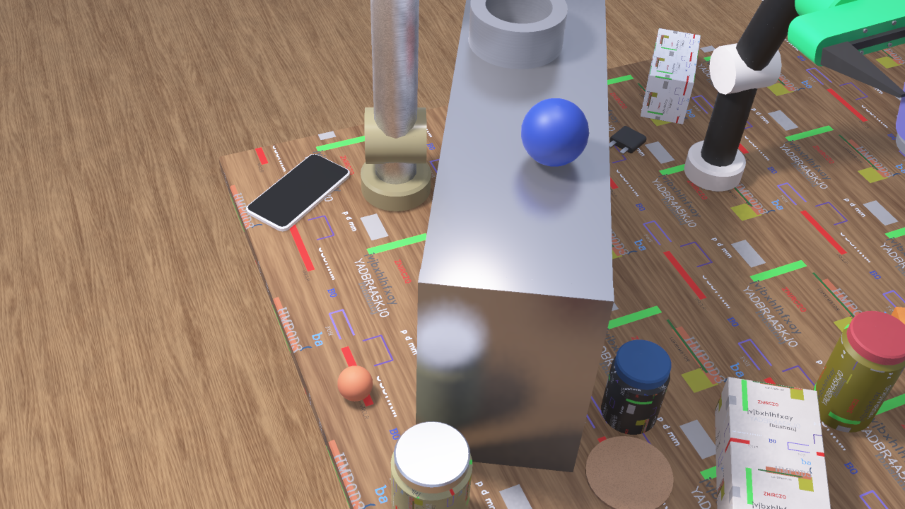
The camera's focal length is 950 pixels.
Input: Estimate depth: the box at x=671, y=76. Round it.
Output: 1.4 meters
Input: Depth estimate for the jar at x=431, y=468, please. Round it.
Output: 0.9 meters
Input: I'm checking: the plug at x=627, y=140 further than 0.6 meters from the camera?
Output: yes
Input: The surface at x=340, y=170 is how far from the camera? Round it.
Output: 1.3 meters
Input: Which of these two is further from the camera: the surface at x=322, y=487, the surface at x=689, y=92?
Output: the surface at x=322, y=487
Input: Which is closer to the camera if you compare the surface at x=527, y=95 and the surface at x=224, y=59?
Output: the surface at x=527, y=95
Input: Tell me how far into the scene the surface at x=869, y=412 sits, measured from the camera. Round it.
Output: 1.0 meters
Input: Tell me the distance from the viewpoint to the surface at x=241, y=241. Round it.
Output: 2.4 meters
